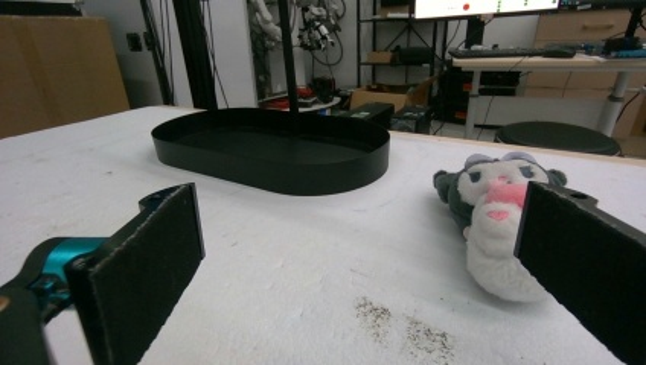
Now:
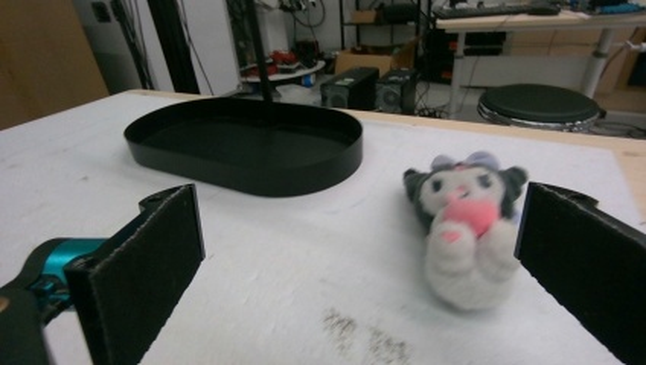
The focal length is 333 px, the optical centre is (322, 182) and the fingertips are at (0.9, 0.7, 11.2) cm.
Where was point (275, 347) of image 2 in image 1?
[303, 331]
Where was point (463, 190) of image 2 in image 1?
[506, 179]
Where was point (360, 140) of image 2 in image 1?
[387, 145]
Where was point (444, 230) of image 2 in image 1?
[490, 210]
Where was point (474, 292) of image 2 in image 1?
[524, 279]
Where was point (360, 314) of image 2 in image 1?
[395, 303]
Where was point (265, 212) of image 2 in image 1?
[290, 207]
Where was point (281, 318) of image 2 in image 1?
[309, 304]
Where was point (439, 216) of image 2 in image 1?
[481, 202]
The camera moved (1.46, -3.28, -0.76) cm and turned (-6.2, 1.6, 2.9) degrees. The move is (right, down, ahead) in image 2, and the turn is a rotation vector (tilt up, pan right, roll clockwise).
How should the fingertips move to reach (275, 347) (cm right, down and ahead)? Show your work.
Same point in image 1: (303, 331)
Lens distortion: small
With the camera's turn undone = (303, 331) rotated by (6.2, -1.6, -2.9) degrees = (301, 291)
Parallax in y = 291 - 347 = -56 px
Pixels from centre = 291 - 182 = 109 px
Depth = (focal length * move down - pixels from centre * move ahead) / parallax = (333 * (-3.28) - 109 * (-0.76)) / (-56) = (-1092.24 - (-82.84)) / (-56) = -1009.4 / (-56) = 18.0 cm
Right of the camera = (x - centre x) * depth / focal length = (275 - 322) * 18.0 / 333 = -2.5 cm
Down from the camera = (y - centre y) * depth / focal length = (347 - 182) * 18.0 / 333 = 8.9 cm
Offset = (right, down, depth) - fingertips = (-2.5, 8.9, 18.0) - (0.9, 0.7, 11.2) = (-3.4, 8.2, 6.8) cm
Would the fingertips close on that exact spot? no
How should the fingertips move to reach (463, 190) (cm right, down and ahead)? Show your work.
Same point in image 1: (506, 179)
Lens distortion: small
With the camera's turn undone = (506, 179) rotated by (6.2, -1.6, -2.9) degrees = (494, 134)
Parallax in y = 134 - 190 = -56 px
Pixels from centre = 134 - 182 = -48 px
Depth = (focal length * move down - pixels from centre * move ahead) / parallax = (333 * (-3.28) - (-48) * (-0.76)) / (-56) = (-1092.24 - 36.48) / (-56) = -1128.72 / (-56) = 20.2 cm
Right of the camera = (x - centre x) * depth / focal length = (463 - 322) * 20.2 / 333 = 8.6 cm
Down from the camera = (y - centre y) * depth / focal length = (190 - 182) * 20.2 / 333 = 0.5 cm
Offset = (right, down, depth) - fingertips = (8.6, 0.5, 20.2) - (0.9, 0.7, 11.2) = (7.7, -0.2, 9.0) cm
Would the fingertips close on that exact spot? no
